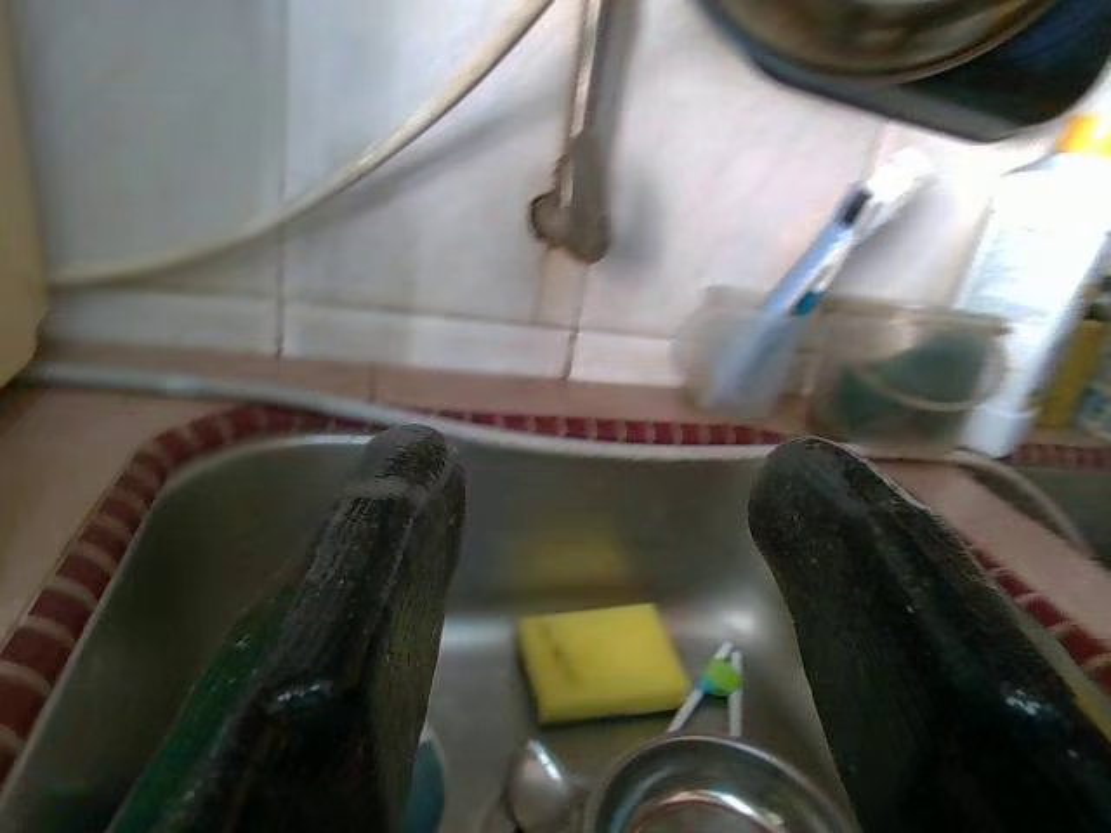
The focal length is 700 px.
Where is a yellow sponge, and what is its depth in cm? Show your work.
Pixel: (603, 658)
Edge pixels: (526, 672), (678, 655)
Size in pixels = √((678 - 526)² + (672 - 655)²) = 153 px
Actual size ≈ 9.8 cm
Distance from the camera = focal length · actual size / size in pixels = 700 · 9.8 / 153 = 44.8 cm
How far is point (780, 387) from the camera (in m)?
0.468
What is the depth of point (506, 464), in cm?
40.5
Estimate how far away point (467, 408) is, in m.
0.419
